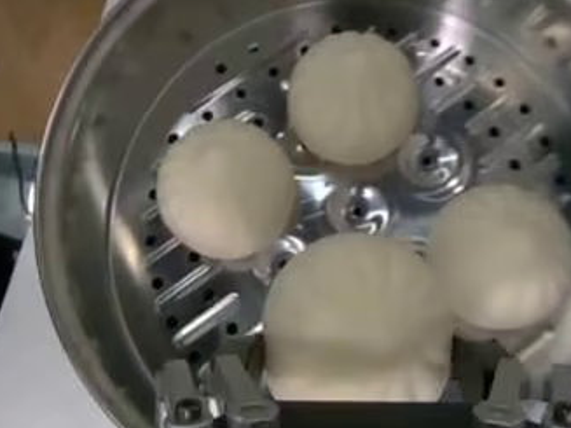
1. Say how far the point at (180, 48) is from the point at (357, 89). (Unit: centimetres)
12.2
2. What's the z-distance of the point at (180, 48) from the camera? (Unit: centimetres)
35.6
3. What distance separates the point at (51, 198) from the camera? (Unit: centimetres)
27.6
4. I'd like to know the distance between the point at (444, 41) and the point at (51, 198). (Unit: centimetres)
24.2
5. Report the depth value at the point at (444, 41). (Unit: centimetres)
34.9
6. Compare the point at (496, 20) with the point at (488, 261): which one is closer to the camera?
point at (488, 261)
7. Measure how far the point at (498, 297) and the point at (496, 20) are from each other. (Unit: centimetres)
16.7
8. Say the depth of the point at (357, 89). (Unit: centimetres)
29.9
